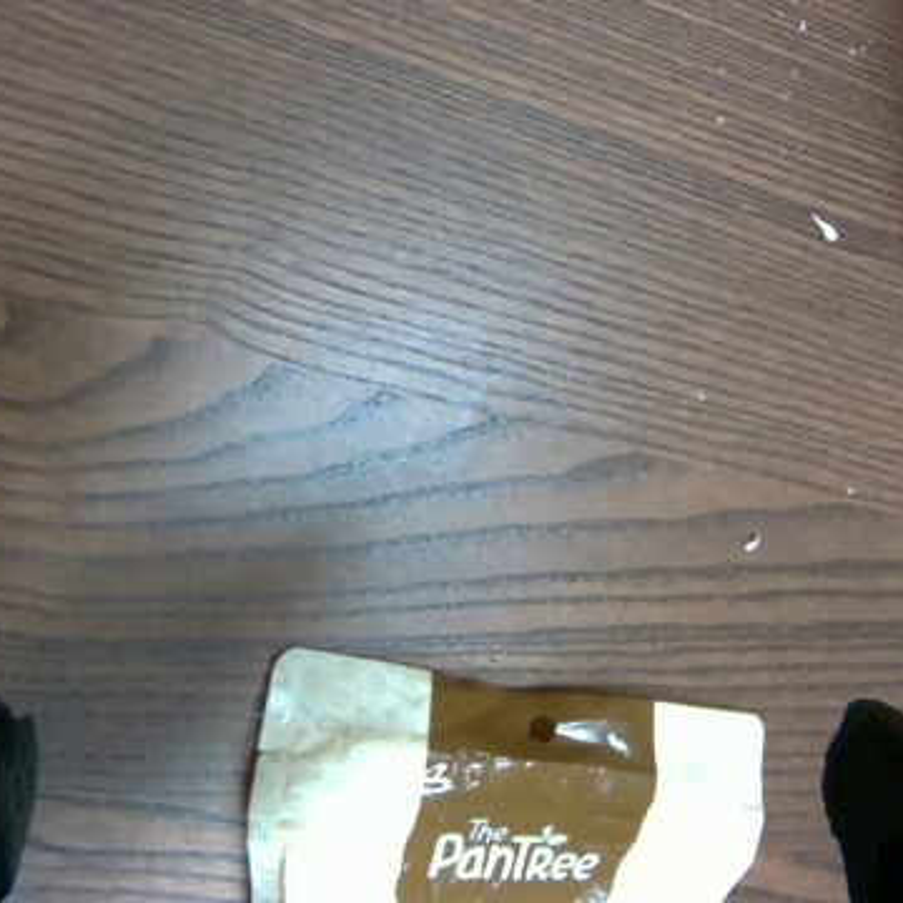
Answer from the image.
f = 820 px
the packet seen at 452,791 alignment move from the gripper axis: 0.012 m to the right, then 0.104 m down
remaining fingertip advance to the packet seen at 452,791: 0.085 m
